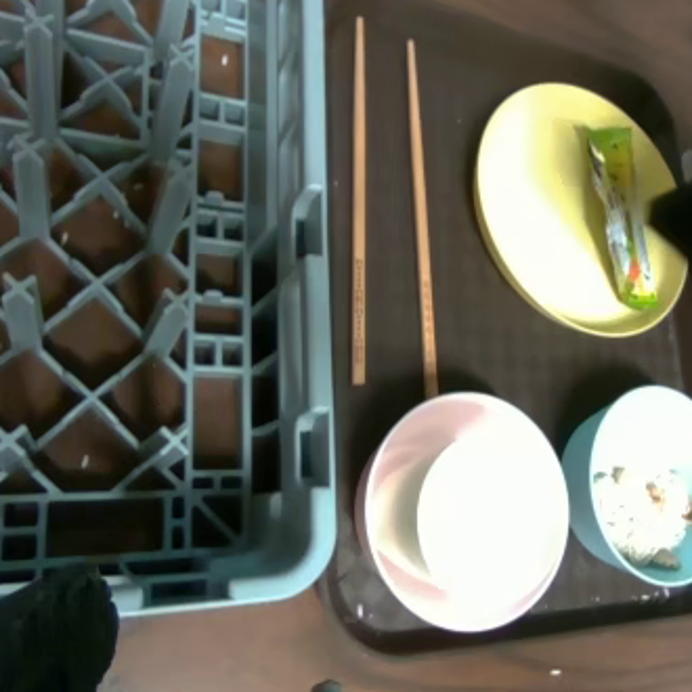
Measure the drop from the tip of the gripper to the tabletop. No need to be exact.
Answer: Around 27 cm
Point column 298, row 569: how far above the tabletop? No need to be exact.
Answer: Around 10 cm
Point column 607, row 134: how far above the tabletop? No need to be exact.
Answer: Around 2 cm
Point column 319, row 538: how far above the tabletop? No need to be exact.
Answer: Around 10 cm
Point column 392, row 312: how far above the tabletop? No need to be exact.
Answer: Around 0 cm
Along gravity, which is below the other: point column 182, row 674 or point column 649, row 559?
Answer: Point column 182, row 674
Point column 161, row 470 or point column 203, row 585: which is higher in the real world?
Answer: Point column 203, row 585
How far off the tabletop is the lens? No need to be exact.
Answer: Around 36 cm
